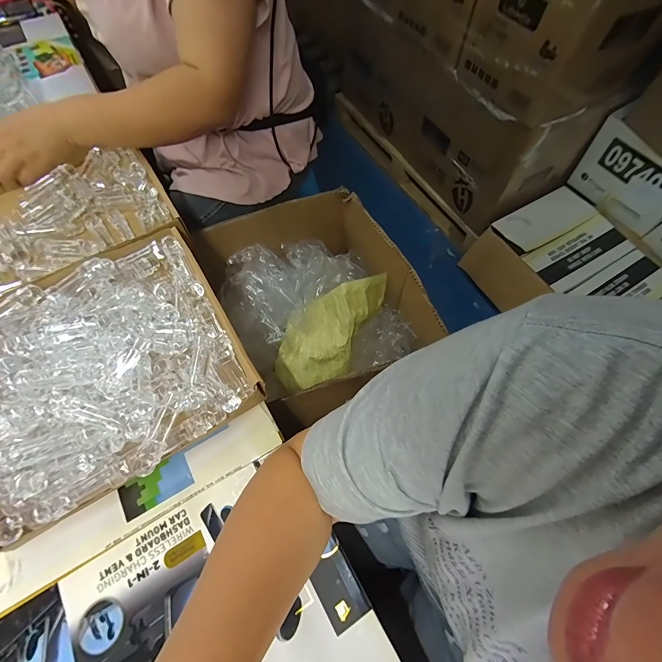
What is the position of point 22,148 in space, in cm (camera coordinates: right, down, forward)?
(-38.3, -22.7, 42.4)

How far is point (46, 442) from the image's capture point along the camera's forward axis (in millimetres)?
342

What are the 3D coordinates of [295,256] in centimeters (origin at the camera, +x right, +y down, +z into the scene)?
(-7.9, -16.7, 76.9)

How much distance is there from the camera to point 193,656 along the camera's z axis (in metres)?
0.16

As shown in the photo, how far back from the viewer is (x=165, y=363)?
1.281 feet

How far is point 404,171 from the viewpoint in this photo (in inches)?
62.22

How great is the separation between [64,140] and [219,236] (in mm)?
268

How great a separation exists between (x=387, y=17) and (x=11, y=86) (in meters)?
1.25

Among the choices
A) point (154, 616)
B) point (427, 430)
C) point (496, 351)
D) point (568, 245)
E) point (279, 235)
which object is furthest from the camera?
point (568, 245)

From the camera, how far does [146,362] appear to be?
0.38m

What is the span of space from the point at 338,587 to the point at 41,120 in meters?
0.64

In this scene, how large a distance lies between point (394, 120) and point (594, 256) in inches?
39.27

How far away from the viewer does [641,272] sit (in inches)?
40.18

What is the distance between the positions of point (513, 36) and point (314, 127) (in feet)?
2.00

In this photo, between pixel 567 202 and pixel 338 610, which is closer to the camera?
pixel 338 610

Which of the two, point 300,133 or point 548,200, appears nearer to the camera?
point 300,133

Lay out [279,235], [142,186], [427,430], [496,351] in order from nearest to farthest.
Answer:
[496,351]
[427,430]
[142,186]
[279,235]

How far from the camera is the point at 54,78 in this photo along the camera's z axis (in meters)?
0.70

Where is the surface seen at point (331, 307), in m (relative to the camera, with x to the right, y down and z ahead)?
(0.000, -0.046, 0.661)

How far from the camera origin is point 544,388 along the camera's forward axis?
155 millimetres

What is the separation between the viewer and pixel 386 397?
9.38 inches

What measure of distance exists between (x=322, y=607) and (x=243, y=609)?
188 mm

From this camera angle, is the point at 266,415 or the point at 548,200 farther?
the point at 548,200
